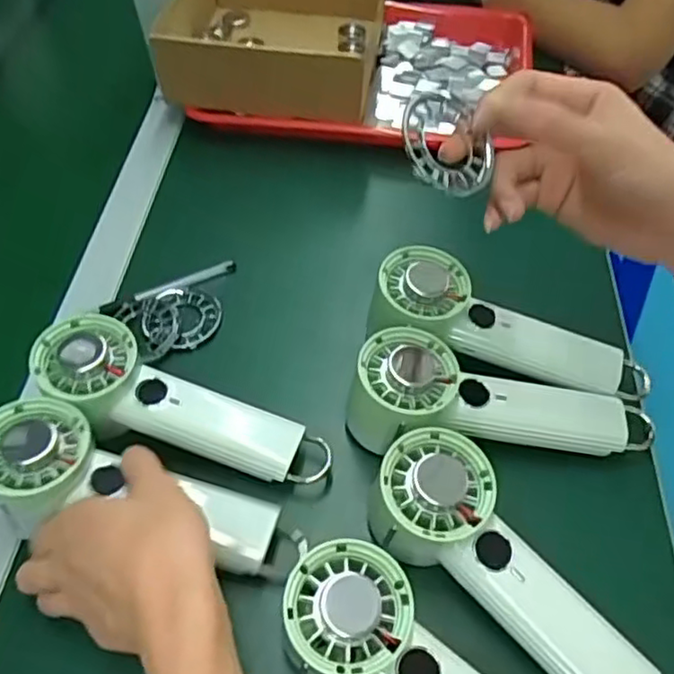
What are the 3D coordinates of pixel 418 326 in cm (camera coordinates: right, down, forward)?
(5.4, -0.7, 42.7)

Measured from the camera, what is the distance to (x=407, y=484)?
355 mm

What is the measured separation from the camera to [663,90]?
804 millimetres

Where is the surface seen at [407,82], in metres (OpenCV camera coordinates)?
(0.072, -0.262, 0.664)

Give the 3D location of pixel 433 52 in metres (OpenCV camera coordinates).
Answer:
(0.105, -0.308, 0.700)

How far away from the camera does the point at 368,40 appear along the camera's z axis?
28.38 inches

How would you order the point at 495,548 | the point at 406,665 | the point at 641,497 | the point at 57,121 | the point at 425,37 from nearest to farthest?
the point at 406,665, the point at 495,548, the point at 641,497, the point at 425,37, the point at 57,121

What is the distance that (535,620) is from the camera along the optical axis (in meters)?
0.336

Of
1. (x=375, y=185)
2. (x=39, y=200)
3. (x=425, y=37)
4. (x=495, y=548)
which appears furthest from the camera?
(x=39, y=200)

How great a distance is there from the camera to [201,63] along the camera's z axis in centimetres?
57.5

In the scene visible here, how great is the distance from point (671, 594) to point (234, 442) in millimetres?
281

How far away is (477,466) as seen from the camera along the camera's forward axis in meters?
0.364

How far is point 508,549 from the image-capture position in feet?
1.151

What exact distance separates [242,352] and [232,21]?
0.371 metres

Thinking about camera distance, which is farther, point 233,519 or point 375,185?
point 375,185

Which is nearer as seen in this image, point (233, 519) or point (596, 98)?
point (596, 98)

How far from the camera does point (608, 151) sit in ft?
1.076

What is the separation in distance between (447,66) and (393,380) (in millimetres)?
433

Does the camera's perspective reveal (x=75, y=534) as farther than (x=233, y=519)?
No

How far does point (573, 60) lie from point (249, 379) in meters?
0.503

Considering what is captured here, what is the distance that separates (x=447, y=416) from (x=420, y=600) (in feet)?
0.365

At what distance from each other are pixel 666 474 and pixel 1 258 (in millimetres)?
1247

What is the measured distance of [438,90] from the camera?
65.6cm
